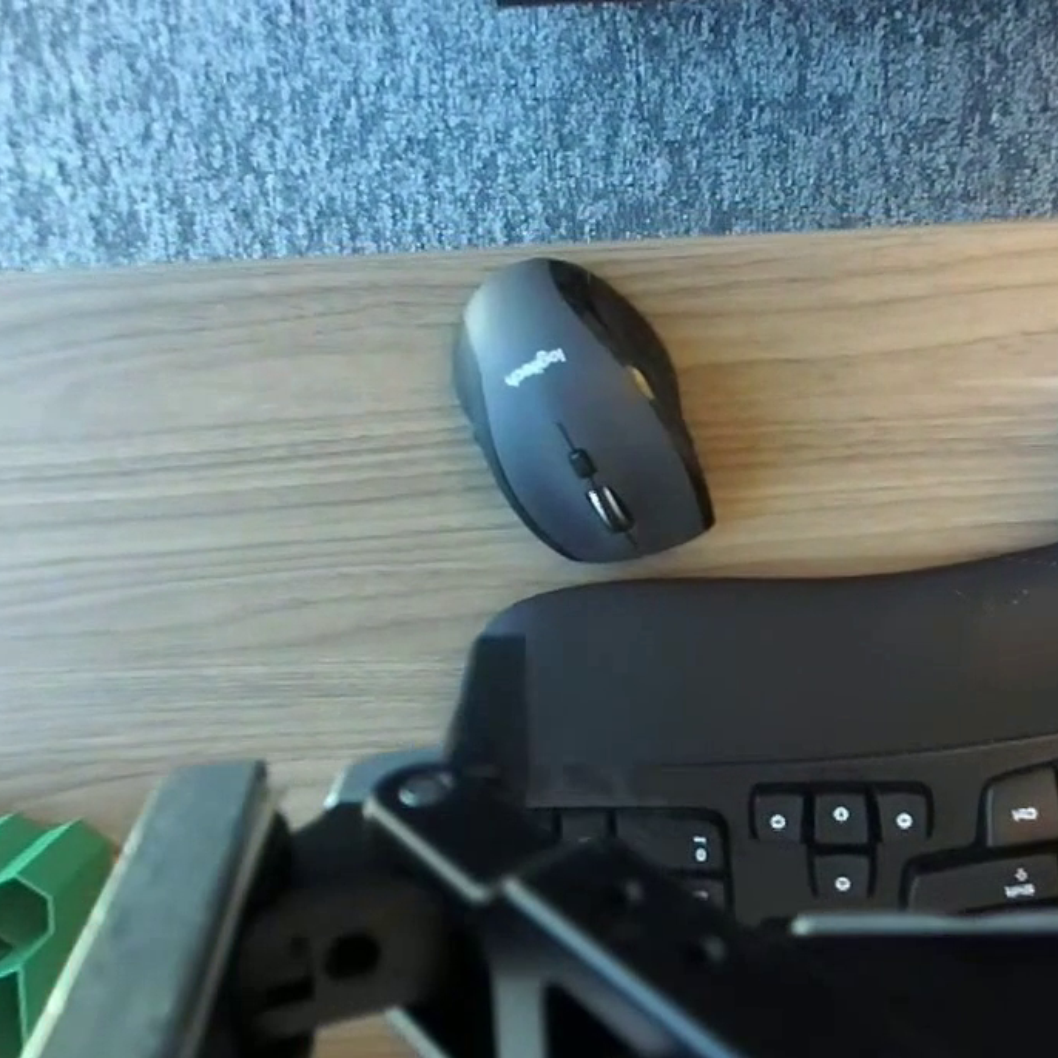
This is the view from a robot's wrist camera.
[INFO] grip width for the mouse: 3 inches
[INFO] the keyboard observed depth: 15 inches
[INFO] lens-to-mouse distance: 14 inches
